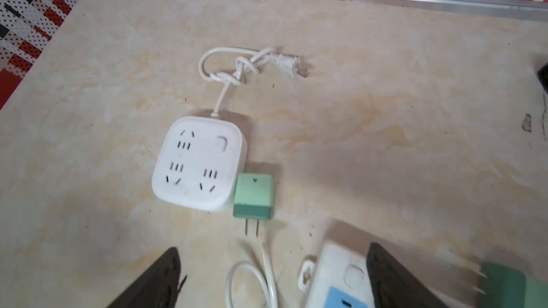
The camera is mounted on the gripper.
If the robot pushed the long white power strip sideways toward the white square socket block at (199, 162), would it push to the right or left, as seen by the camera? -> left
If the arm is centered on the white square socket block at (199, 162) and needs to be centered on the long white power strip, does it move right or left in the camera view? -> right
